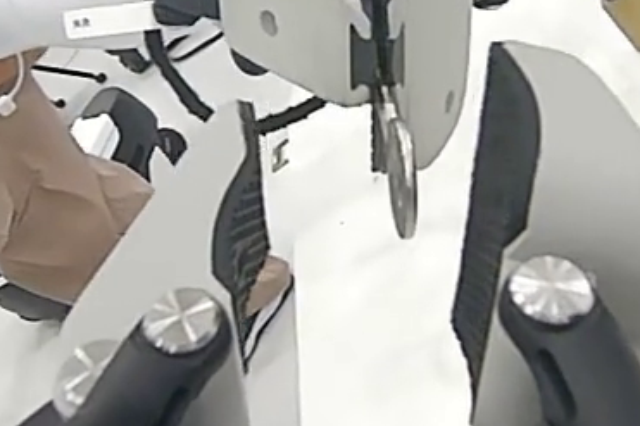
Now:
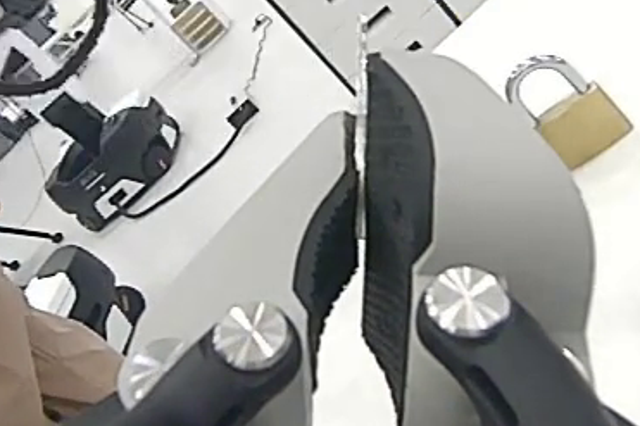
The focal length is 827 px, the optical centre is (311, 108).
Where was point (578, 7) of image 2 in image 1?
out of view
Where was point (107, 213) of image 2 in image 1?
[148, 56]
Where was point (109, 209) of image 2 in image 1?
[149, 52]
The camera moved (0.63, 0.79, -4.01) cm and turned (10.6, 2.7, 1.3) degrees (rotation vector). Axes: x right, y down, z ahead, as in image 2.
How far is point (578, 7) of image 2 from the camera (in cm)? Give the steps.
Match in image 1: out of view, so can't triangulate
Depth by eye ≈ 55.7 cm
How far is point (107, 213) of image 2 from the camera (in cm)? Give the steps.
Match in image 1: (148, 56)
Lens distortion: small
Corrected for the turn = (148, 56) rotated by (-10.6, -2.7, -1.3) degrees = (106, 214)
Disparity in x = 106 - 107 = -1 px, too small to triangulate
Depth by eye ≈ 354.1 cm
